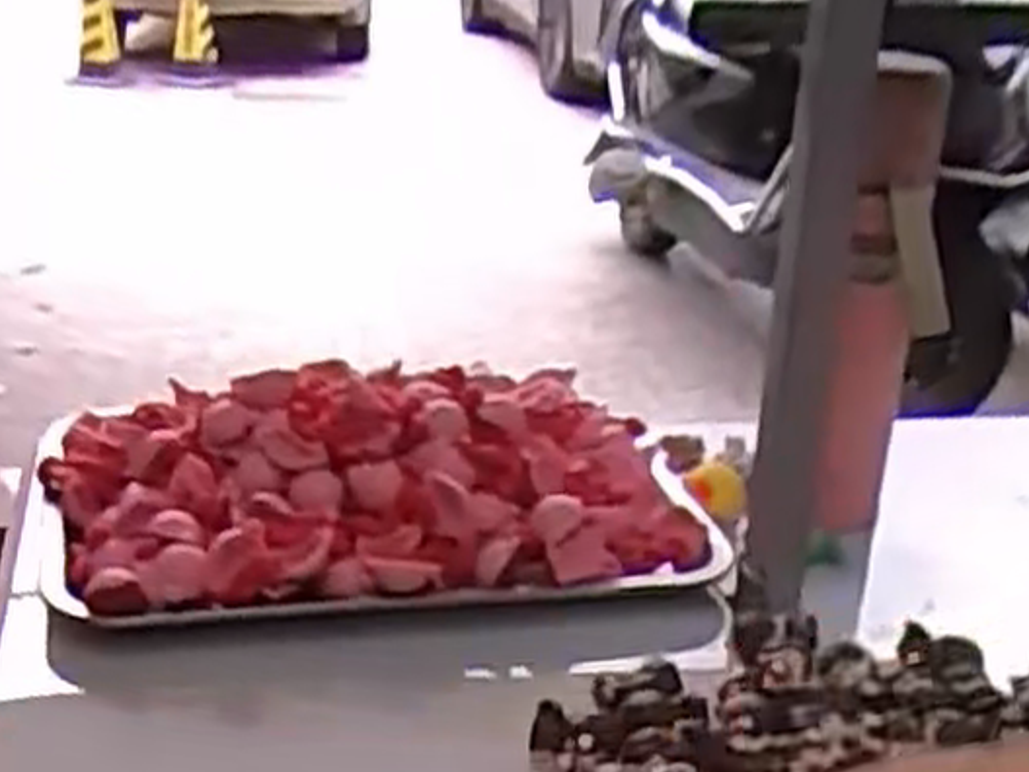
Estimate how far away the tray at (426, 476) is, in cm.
81.9
